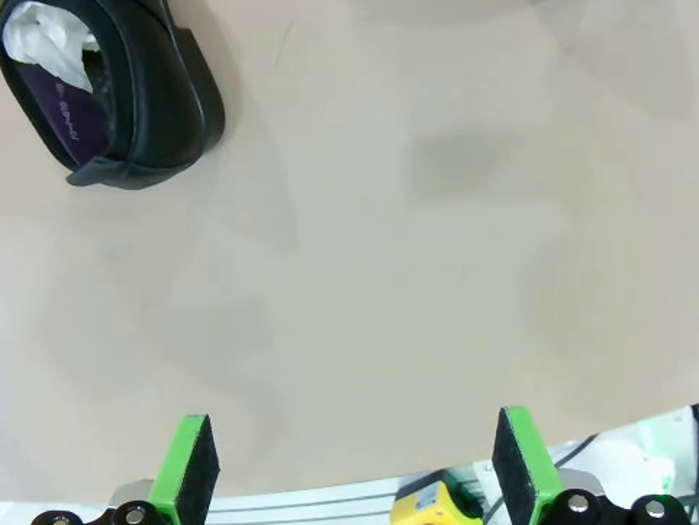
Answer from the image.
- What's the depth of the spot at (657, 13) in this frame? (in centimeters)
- 21.7 cm
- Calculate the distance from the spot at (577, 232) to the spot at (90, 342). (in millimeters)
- 386 mm
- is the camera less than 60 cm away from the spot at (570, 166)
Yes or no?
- yes
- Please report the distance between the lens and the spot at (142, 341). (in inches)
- 15.5 in
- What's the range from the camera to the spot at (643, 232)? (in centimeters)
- 26.7 cm
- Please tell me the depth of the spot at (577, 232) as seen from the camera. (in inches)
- 10.9 in
